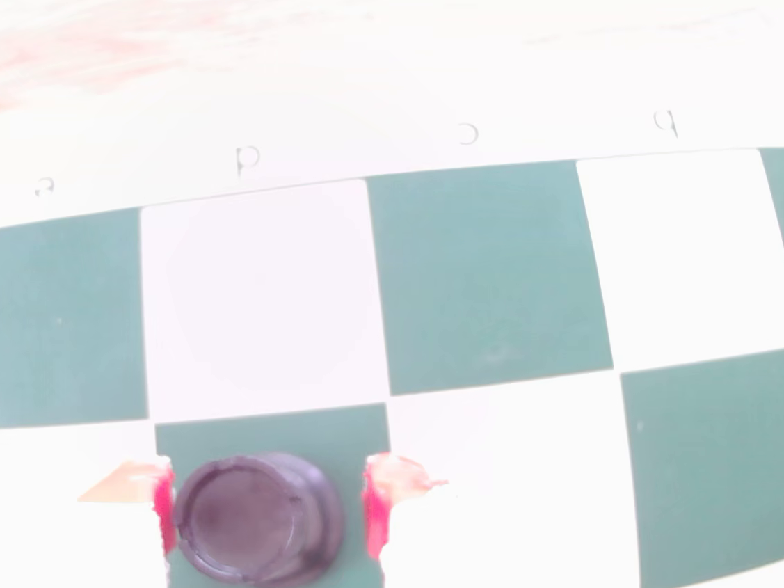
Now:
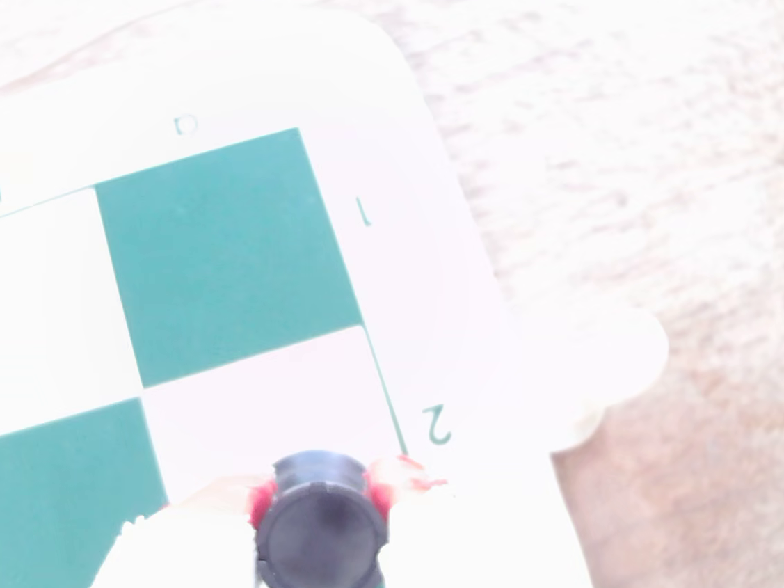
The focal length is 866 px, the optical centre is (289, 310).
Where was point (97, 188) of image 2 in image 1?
[761, 152]
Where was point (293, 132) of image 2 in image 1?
out of view
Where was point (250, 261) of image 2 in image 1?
out of view
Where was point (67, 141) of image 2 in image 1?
[728, 99]
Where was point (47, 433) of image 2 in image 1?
[724, 368]
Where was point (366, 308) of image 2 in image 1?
out of view
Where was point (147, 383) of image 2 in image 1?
out of view
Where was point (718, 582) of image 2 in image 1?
out of view
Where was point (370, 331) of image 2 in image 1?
out of view
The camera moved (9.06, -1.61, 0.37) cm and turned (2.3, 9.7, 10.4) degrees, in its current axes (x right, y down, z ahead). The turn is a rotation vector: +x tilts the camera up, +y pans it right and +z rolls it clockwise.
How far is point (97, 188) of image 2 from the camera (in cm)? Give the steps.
Same point in image 1: (761, 152)
Lens distortion: too large to triangulate
Depth by eye: about 14.5 cm
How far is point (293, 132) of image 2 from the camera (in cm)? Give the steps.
Same point in image 1: out of view, so can't triangulate
Depth by eye: about 14.8 cm
